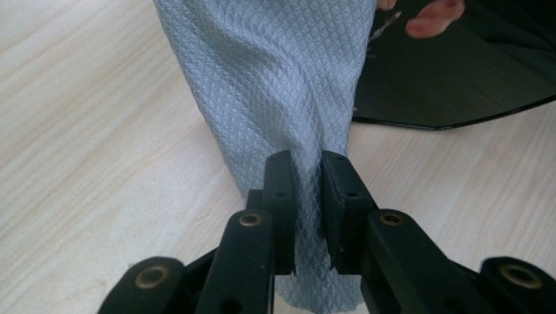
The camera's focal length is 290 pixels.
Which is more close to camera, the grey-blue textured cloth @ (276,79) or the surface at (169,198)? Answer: The grey-blue textured cloth @ (276,79).
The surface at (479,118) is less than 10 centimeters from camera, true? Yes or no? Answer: No.
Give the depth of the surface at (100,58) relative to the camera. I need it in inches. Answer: 6.7 inches.
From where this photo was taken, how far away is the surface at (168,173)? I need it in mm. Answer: 160 millimeters.
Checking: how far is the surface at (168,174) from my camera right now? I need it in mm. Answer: 160 millimeters.
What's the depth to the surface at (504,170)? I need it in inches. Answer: 7.3 inches.
